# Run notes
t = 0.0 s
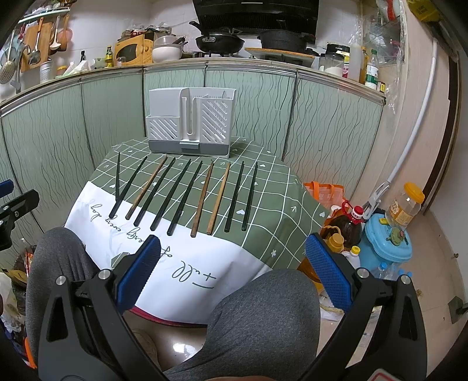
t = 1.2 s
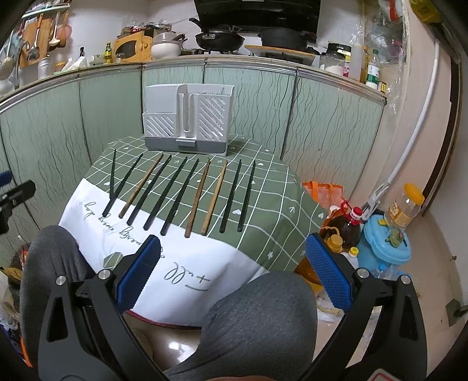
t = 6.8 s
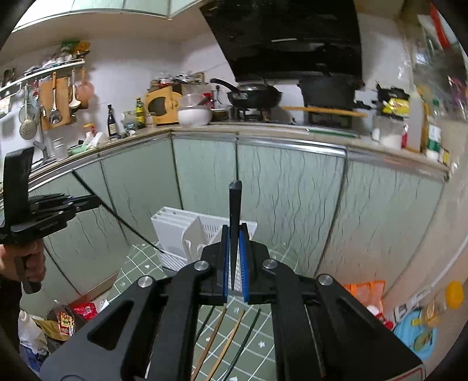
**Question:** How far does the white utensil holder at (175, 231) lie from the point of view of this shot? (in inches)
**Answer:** roughly 14.9 inches

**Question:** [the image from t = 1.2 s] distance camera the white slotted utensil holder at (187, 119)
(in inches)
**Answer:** roughly 16.9 inches

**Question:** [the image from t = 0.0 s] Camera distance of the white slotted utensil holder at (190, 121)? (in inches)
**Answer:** roughly 17.5 inches

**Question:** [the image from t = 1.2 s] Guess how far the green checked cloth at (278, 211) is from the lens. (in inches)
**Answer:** roughly 12.6 inches

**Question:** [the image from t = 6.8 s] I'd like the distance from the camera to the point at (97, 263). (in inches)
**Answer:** roughly 27.7 inches

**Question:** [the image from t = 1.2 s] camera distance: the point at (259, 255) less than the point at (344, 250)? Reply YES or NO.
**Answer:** YES

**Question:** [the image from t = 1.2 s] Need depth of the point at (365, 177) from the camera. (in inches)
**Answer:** roughly 27.9 inches

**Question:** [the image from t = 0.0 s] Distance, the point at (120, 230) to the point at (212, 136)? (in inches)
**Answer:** roughly 12.5 inches

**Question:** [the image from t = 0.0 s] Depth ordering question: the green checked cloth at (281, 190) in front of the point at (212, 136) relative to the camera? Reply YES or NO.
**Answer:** YES

